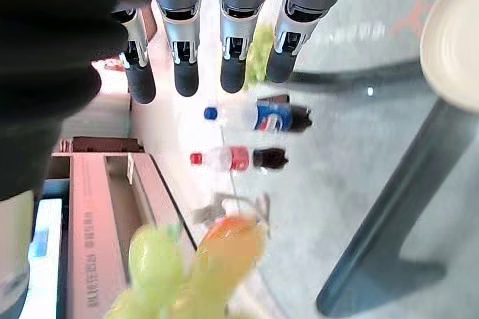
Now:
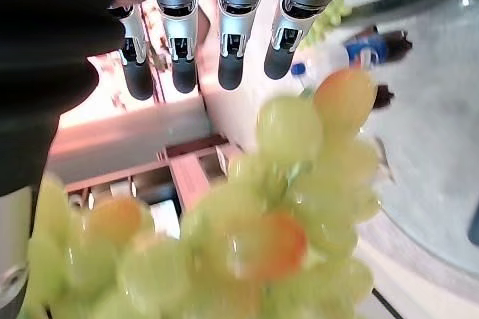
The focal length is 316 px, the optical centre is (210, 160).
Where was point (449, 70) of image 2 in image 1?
[338, 150]
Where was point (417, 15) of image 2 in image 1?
[326, 96]
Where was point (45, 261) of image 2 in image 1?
out of view
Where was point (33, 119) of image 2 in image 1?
on the gripper
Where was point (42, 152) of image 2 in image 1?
on the gripper
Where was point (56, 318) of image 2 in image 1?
out of view
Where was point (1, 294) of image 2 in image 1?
on the gripper
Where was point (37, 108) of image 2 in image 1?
on the gripper
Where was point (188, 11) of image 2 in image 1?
on the gripper
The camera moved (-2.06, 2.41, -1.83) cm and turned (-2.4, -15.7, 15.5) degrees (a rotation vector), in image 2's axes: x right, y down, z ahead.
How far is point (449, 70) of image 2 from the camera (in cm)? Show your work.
Match in image 1: (338, 150)
Lens distortion: small
Corrected for the turn = (338, 150) rotated by (2.4, 15.7, -15.5) degrees = (443, 81)
Shift in y = 81 - 70 = 11 px
Pixels from centre = 81 - 160 = -79 px
Depth = (focal length * move down - pixels from centre * move ahead) / shift = (316 * 2.41 - (-79) * (-1.83)) / 11 = (761.56 - 144.57) / 11 = 616.99 / 11 = 56.1 cm
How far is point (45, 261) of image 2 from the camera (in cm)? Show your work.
Match in image 1: out of view, so can't triangulate
Depth ~ 11.2 cm
